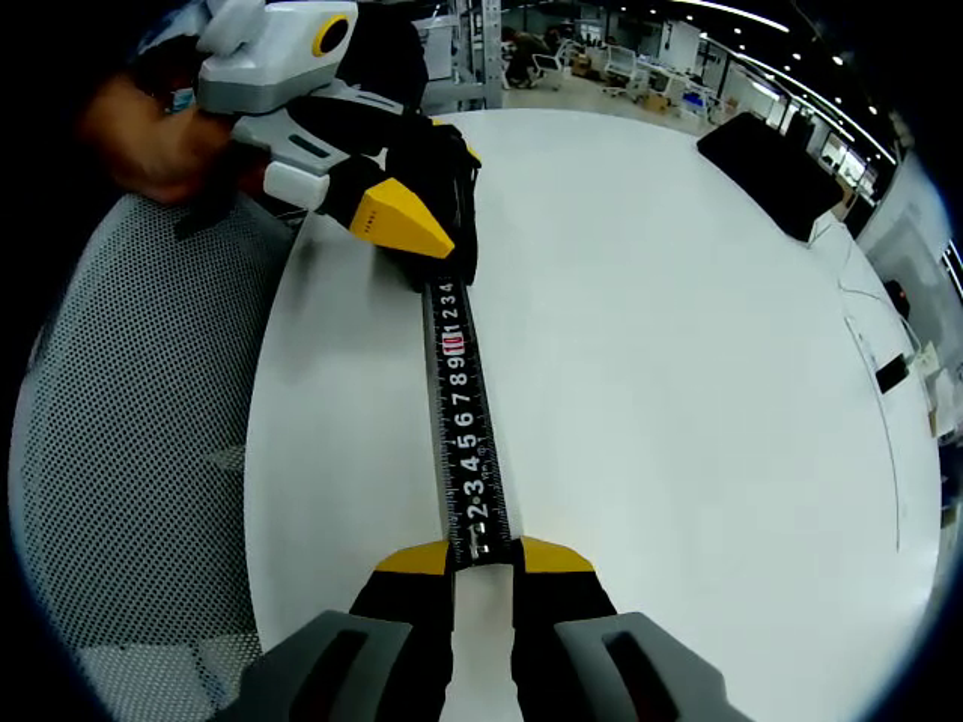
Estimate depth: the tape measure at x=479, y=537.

~10.6 centimeters

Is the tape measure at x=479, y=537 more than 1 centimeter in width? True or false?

true

